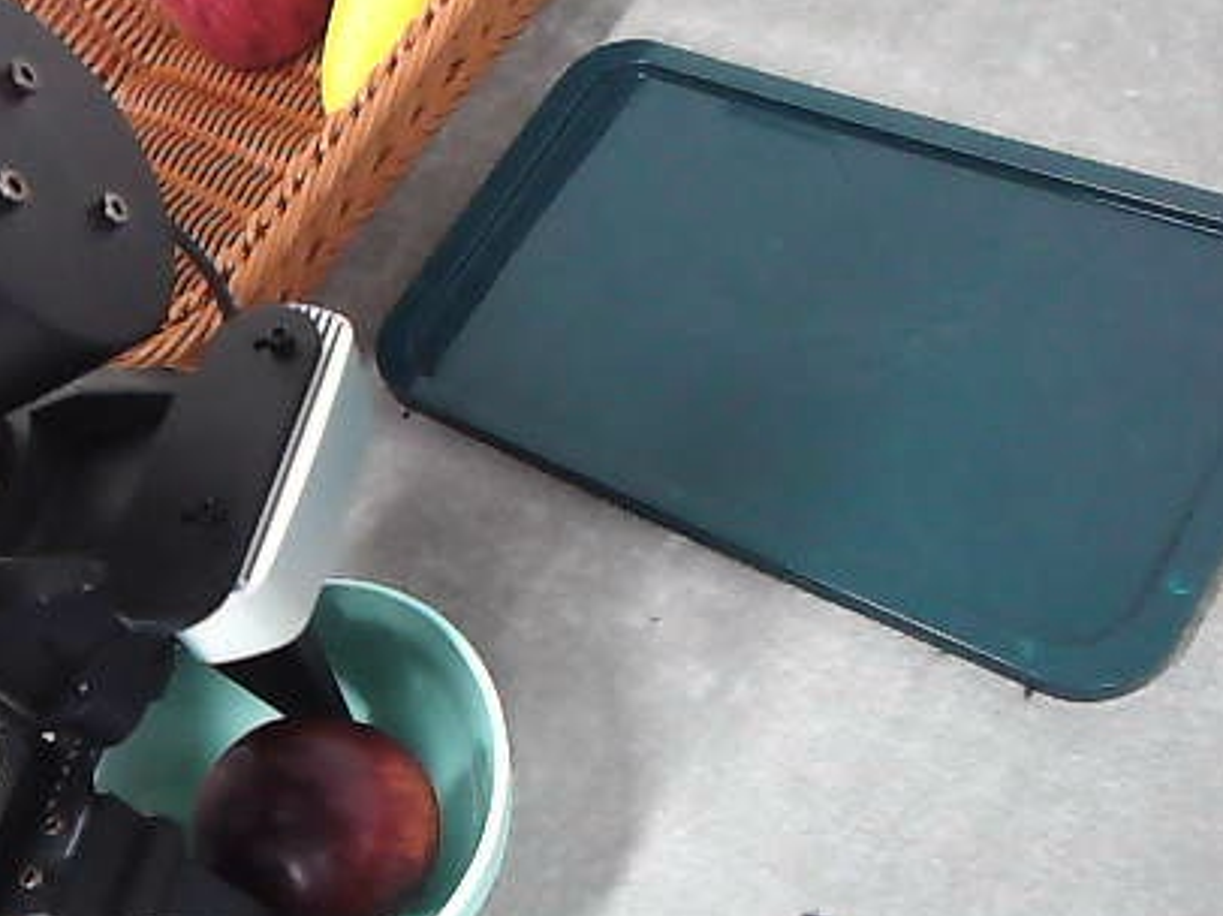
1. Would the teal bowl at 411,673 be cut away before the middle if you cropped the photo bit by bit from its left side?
yes
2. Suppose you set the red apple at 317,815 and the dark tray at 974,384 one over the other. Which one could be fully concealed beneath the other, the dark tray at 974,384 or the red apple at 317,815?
the red apple
